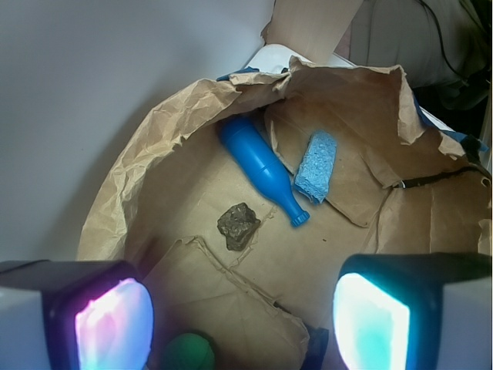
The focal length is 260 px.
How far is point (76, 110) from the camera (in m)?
0.13
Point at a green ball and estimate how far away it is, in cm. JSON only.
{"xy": [186, 354], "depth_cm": 18.4}
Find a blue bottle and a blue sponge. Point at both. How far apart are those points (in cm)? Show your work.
Blue bottle: at (262, 169), depth ≈ 22.1 cm
Blue sponge: at (315, 166), depth ≈ 22.4 cm
Difference across the image ≈ 4.7 cm
Depth difference = 22.4 − 22.1 = 0.3 cm
Straight-line distance = √(difference across the image² + depth difference²) = √(4.7² + 0.3²) = 4.7 cm
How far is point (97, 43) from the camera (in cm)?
11.6
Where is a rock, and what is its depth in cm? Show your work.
Position in the image: (236, 225)
Edges: (226, 239), (253, 211)
Size in the image = √((253 − 226)² + (239 − 211)²) = 39 px
Actual size ≈ 3.4 cm
Depth = focal length × actual size ÷ size in the image = 260 × 3.4 ÷ 39 = 22.7 cm
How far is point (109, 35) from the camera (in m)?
0.12
